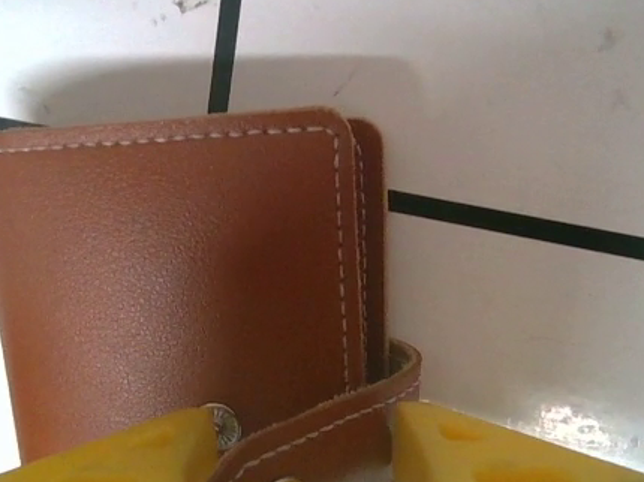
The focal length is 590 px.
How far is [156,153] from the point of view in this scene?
0.091m

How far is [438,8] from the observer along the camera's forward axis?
0.099 metres

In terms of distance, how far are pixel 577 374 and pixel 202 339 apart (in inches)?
2.64

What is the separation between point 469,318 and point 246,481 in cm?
5.5

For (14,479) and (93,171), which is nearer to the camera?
(14,479)

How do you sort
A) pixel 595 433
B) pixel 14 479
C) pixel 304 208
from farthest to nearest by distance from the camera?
1. pixel 595 433
2. pixel 304 208
3. pixel 14 479

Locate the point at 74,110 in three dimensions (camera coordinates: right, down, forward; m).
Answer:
(-0.050, -0.026, 0.116)

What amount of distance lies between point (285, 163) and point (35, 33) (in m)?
0.065

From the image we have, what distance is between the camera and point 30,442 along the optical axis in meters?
0.111

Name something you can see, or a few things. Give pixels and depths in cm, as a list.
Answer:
- card holder (171, 274): 9.5 cm

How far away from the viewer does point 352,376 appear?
9.4cm

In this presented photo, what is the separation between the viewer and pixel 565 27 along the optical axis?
0.096m

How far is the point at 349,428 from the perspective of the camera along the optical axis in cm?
8.4

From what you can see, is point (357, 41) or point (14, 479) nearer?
point (14, 479)

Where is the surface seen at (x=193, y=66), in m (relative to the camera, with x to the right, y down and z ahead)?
(-0.024, -0.033, 0.109)

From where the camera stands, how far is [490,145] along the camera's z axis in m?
0.103

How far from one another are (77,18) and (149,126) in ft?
0.128

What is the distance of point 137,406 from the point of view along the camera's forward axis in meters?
0.102
